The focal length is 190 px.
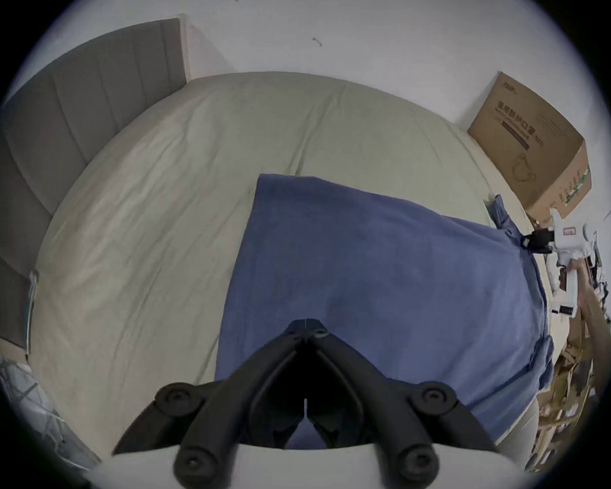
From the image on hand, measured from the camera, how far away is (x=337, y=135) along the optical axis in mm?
296

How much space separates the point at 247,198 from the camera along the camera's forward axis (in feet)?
0.687

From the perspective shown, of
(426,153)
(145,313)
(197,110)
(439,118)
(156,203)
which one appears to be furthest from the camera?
(439,118)

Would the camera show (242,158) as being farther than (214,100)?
No

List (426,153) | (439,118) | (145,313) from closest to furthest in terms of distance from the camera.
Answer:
(145,313)
(426,153)
(439,118)

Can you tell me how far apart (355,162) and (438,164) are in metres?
0.196

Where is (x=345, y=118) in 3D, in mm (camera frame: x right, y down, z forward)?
(87, -274, 343)

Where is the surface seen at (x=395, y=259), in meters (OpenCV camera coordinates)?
(0.096, 0.017, 0.185)

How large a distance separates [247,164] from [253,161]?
0.010 metres

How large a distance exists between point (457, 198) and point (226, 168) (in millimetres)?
371

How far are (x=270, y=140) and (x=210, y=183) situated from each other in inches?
5.01

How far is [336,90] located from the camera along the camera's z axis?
1.585ft

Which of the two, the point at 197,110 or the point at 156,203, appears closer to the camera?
the point at 156,203

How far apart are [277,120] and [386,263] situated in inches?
12.98

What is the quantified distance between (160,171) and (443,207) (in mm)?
455

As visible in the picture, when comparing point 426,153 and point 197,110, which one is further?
point 197,110

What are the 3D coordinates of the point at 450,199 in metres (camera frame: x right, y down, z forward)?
(0.236, -0.072, 0.239)

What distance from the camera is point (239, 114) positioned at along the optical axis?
0.338 meters

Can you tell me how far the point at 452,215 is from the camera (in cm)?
22.1

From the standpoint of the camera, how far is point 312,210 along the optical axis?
20.8cm

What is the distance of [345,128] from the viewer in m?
0.315

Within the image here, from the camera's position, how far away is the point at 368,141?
29.5 centimetres

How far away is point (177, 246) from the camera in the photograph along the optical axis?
17.3 cm
